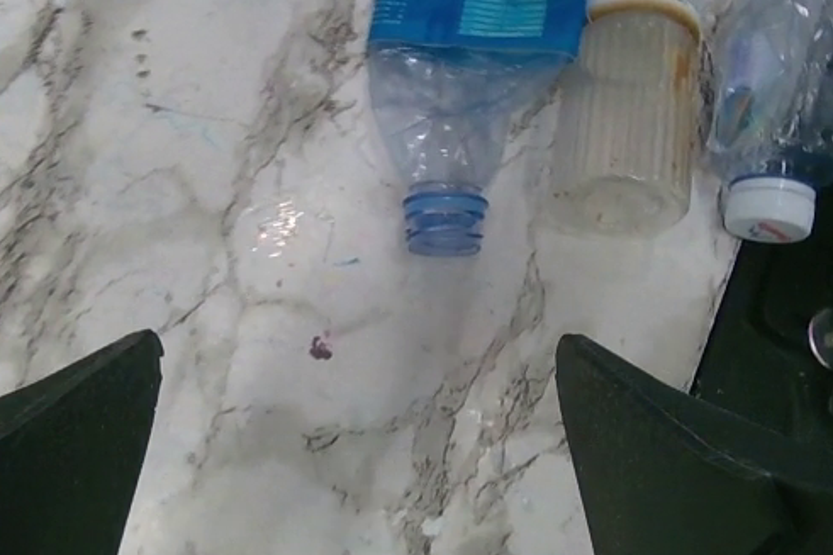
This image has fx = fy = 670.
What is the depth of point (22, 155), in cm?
25.9
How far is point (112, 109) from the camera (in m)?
0.270
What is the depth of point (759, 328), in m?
0.280
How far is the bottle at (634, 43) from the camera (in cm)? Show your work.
Actual size ≈ 4.4 cm
Opposite edges: (584, 38), (697, 50)
Size in pixels = √((697 - 584)² + (50 - 38)²) = 114 px
Depth = focal length × actual size / size in pixels = 670 × 4.4 / 114 = 25.9 cm
